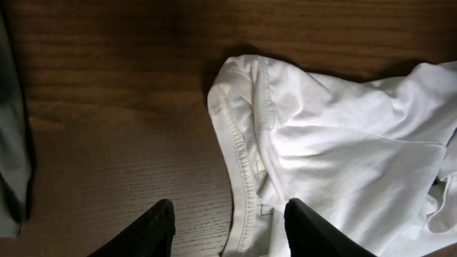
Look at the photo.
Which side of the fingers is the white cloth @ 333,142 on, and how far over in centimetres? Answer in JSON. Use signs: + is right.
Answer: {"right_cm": 9.9}
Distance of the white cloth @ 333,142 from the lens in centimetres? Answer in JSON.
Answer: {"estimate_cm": 21.9}
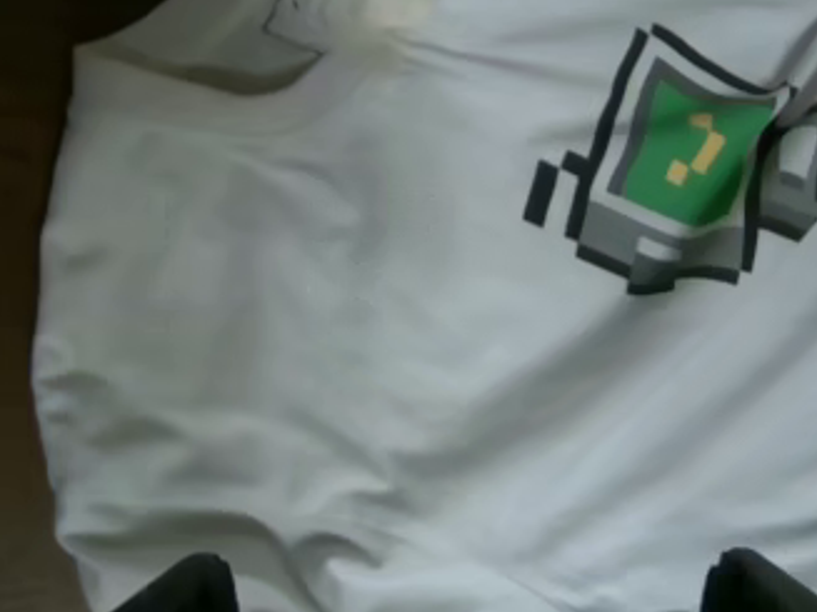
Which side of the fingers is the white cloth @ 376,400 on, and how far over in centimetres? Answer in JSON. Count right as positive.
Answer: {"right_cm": -3.4}
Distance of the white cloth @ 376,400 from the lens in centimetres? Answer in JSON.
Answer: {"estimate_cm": 28.8}
